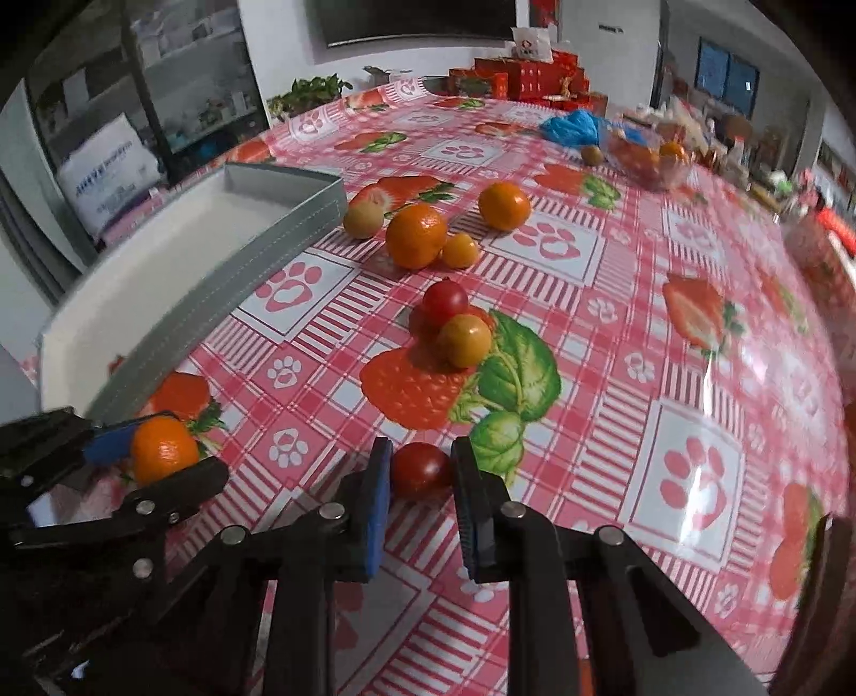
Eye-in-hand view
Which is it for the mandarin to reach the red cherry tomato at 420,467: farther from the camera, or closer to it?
Closer.
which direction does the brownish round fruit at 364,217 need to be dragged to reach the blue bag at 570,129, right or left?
Right.
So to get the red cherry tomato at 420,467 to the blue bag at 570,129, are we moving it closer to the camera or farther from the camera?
Farther.
